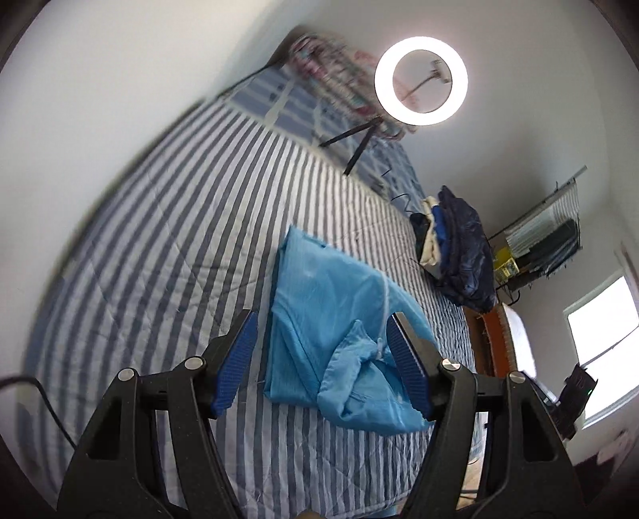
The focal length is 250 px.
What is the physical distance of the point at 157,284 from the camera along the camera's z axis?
22.7 centimetres

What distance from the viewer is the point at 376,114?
1.114 metres

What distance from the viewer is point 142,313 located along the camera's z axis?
7.94 inches

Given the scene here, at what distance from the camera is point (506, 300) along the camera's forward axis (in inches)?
110.34

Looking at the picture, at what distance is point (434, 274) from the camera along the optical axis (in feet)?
2.135

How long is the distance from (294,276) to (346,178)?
411 millimetres

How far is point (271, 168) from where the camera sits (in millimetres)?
460

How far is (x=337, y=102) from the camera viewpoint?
1064 mm

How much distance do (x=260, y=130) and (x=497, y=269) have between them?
271.7cm

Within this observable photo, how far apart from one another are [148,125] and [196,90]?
16.9 centimetres

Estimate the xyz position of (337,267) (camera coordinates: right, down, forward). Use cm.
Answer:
(2.8, 2.1, 38.3)

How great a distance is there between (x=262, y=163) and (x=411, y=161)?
1644 mm

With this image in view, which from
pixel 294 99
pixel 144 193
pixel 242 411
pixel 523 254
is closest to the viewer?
pixel 242 411

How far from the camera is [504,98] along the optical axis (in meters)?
1.201

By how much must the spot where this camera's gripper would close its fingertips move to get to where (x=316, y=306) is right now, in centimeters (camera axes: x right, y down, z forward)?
(-0.4, 3.6, 20.2)

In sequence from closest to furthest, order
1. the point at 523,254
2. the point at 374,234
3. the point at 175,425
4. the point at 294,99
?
the point at 175,425 → the point at 374,234 → the point at 294,99 → the point at 523,254

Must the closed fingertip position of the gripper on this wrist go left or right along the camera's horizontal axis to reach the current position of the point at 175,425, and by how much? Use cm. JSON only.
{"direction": "left", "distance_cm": 3.7}

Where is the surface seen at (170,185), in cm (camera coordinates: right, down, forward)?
(-21.2, -9.8, 29.5)

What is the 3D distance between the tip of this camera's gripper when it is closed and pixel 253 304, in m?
0.186

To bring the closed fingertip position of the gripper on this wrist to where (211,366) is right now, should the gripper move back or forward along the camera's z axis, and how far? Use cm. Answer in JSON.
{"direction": "back", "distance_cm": 5.9}

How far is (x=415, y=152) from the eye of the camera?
5.574 feet

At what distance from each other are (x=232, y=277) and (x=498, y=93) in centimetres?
211.6

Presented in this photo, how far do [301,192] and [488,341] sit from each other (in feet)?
6.796

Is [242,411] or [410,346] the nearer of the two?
[410,346]

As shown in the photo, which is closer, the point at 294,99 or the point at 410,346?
the point at 410,346

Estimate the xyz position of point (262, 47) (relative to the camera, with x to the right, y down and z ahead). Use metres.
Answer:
(-0.190, -0.685, 0.586)

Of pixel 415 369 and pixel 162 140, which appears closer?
pixel 415 369
